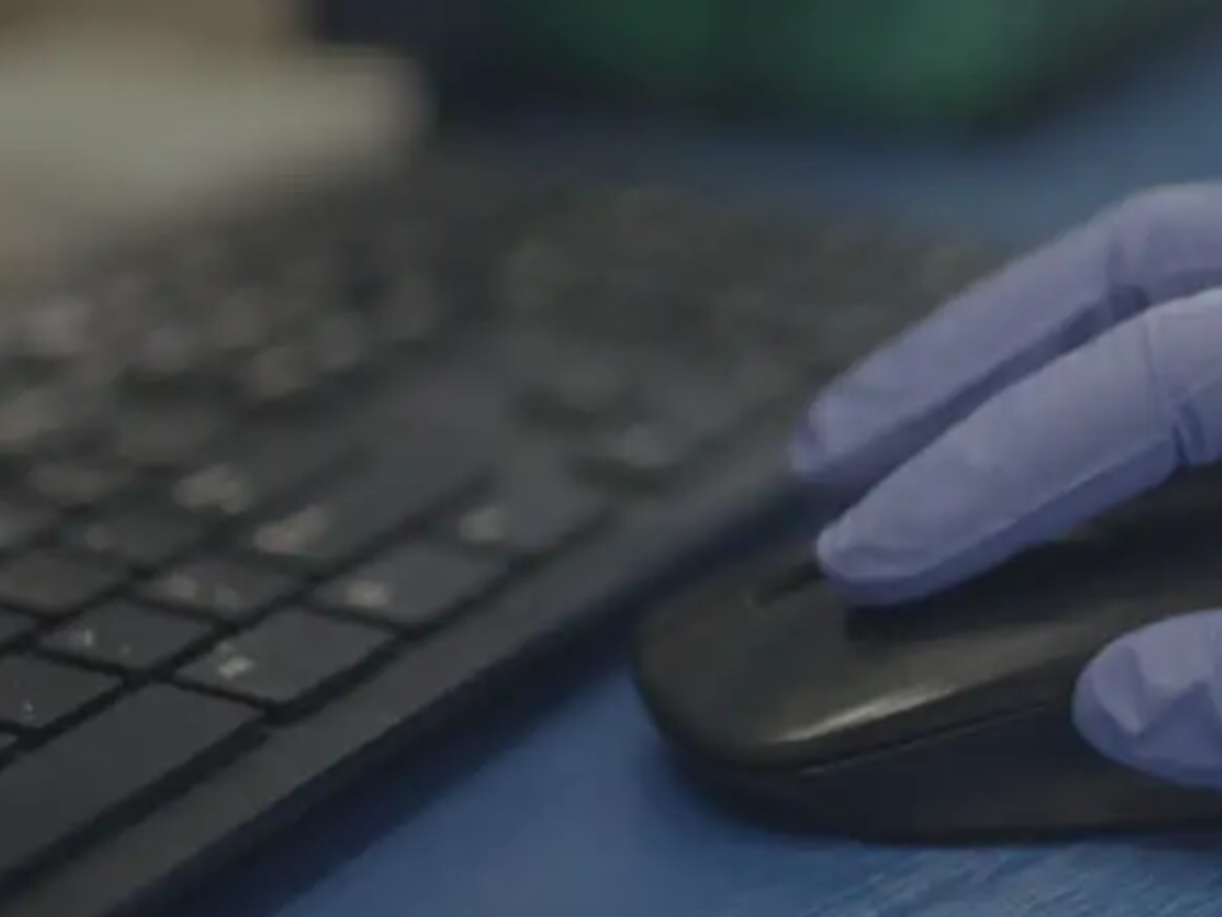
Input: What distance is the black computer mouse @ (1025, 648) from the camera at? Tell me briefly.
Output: The black computer mouse @ (1025, 648) sits about 490mm away.
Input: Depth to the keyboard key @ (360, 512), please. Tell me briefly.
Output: Estimated at 540mm.
